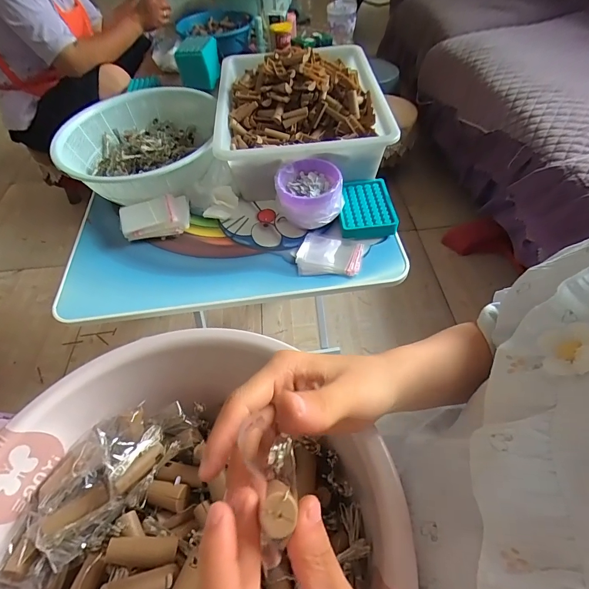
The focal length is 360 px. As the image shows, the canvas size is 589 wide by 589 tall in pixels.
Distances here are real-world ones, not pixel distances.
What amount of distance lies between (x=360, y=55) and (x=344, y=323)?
69.8 cm

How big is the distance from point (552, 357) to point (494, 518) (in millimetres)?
100

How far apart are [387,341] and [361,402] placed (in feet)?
3.122

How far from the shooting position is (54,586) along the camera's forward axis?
12.02 inches

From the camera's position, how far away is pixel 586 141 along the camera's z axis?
0.837 metres

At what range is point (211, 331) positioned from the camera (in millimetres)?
352

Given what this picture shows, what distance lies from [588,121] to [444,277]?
1.714ft

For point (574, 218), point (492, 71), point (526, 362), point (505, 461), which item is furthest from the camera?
point (492, 71)

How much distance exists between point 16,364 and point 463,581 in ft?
4.301

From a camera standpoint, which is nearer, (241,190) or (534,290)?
(534,290)

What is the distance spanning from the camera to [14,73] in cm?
109.9

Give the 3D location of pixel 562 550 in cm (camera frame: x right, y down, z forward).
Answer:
(13.0, 12.4, 17.6)

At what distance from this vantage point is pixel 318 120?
0.690m

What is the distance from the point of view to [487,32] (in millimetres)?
1225

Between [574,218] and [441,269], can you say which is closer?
[574,218]

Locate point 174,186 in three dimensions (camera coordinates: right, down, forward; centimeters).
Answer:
(-21.7, -19.5, 65.9)

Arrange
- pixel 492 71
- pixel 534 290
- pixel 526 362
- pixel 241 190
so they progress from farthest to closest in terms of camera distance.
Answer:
pixel 492 71 → pixel 241 190 → pixel 534 290 → pixel 526 362

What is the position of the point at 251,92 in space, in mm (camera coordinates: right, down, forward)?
(-84, -393, 707)

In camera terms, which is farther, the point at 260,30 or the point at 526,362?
the point at 260,30

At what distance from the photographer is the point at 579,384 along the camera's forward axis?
203 mm

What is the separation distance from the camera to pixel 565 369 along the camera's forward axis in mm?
213

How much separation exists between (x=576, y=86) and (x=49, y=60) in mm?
1435

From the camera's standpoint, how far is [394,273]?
595 millimetres
